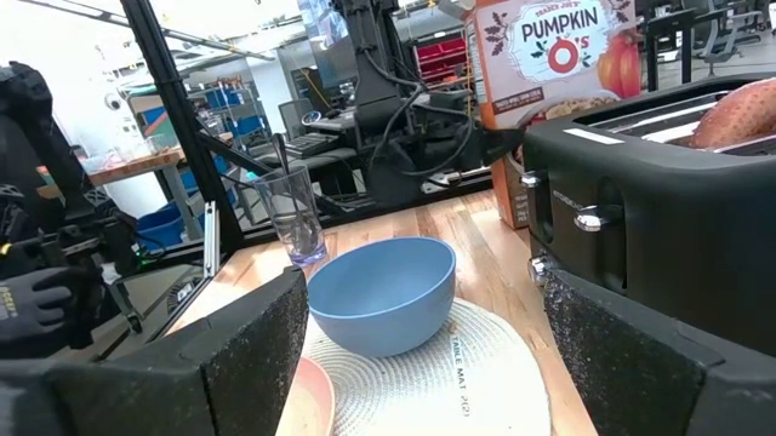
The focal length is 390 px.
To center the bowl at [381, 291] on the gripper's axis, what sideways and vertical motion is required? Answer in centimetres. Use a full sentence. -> Aligning the claw with the bowl at [381, 291] in the tool frame takes 2.1 centimetres to the left and 17.3 centimetres down.
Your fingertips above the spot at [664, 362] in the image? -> Yes.
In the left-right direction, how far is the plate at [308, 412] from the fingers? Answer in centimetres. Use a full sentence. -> In the left-right direction, the plate at [308, 412] is displaced from the claw by 7.7 centimetres to the left.
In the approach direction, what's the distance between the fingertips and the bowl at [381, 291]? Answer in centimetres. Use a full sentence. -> Measured along the approach axis, the fingertips are short of the bowl at [381, 291] by 28.6 centimetres.
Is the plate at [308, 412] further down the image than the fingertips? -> Yes.
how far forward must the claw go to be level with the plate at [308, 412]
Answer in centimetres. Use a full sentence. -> The forward distance from the fingertips along the tool axis to the plate at [308, 412] is 14.7 centimetres.
